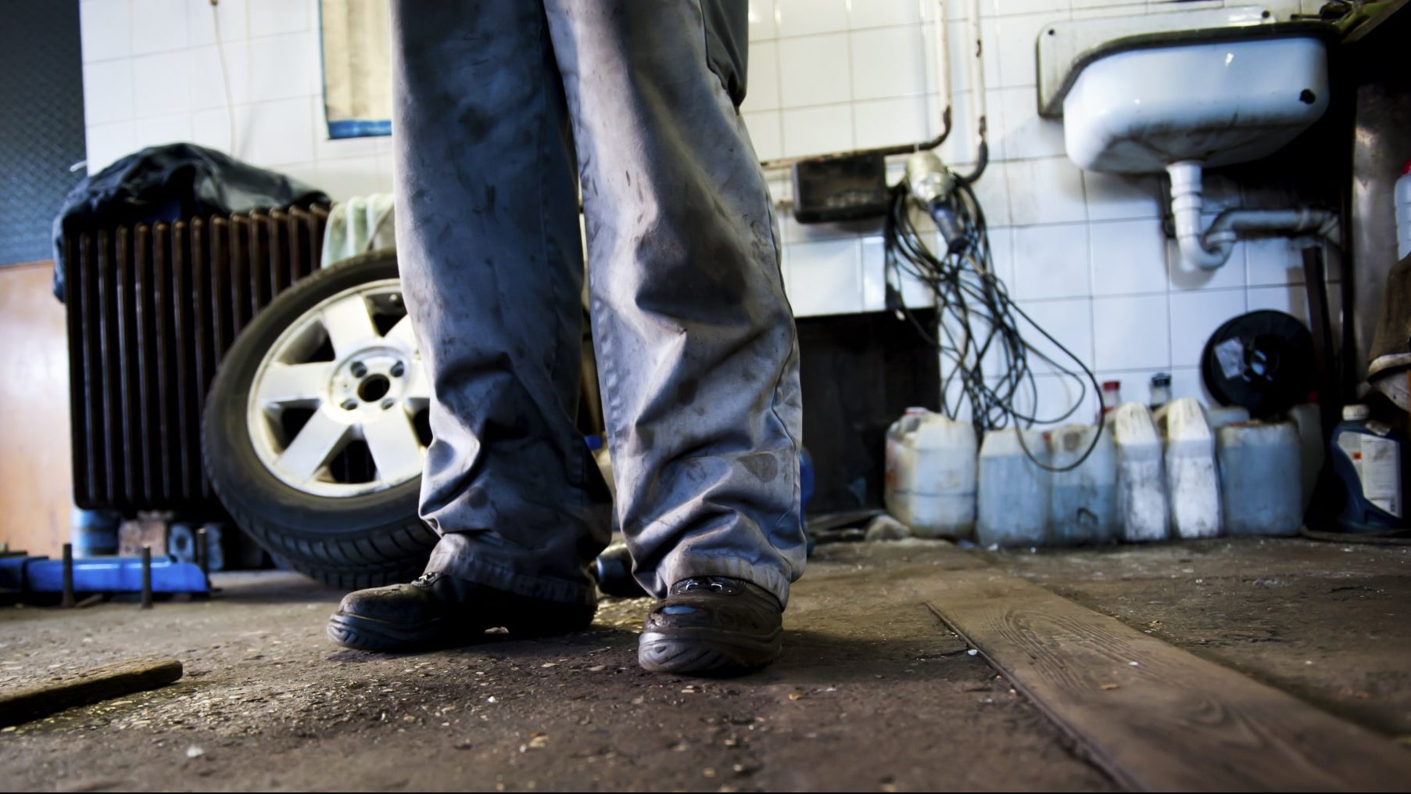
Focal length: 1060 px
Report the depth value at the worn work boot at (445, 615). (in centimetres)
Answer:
121.5
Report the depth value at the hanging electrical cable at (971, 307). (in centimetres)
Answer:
253.6
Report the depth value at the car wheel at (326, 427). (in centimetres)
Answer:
199.5
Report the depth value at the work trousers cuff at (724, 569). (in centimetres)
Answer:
111.1
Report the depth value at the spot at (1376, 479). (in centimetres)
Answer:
201.0
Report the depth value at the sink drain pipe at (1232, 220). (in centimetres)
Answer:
240.8
